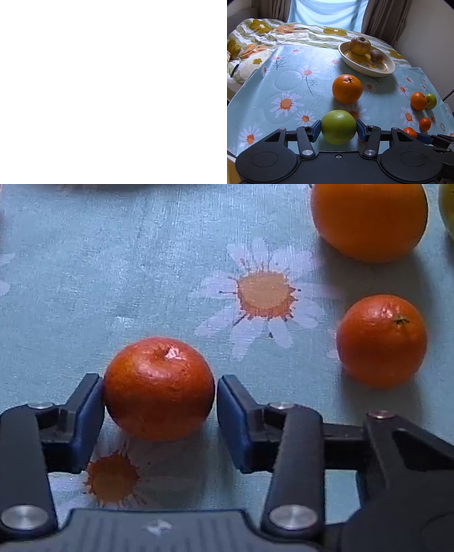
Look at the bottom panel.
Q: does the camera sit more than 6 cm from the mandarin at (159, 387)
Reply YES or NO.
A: YES
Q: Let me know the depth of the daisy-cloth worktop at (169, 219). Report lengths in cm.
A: 22.0 cm
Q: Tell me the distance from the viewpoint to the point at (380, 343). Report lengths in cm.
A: 16.2 cm
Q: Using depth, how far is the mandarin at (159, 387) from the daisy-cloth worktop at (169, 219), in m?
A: 0.120 m
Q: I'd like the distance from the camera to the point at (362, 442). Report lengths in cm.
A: 9.5 cm
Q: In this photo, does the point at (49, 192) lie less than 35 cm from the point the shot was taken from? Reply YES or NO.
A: YES
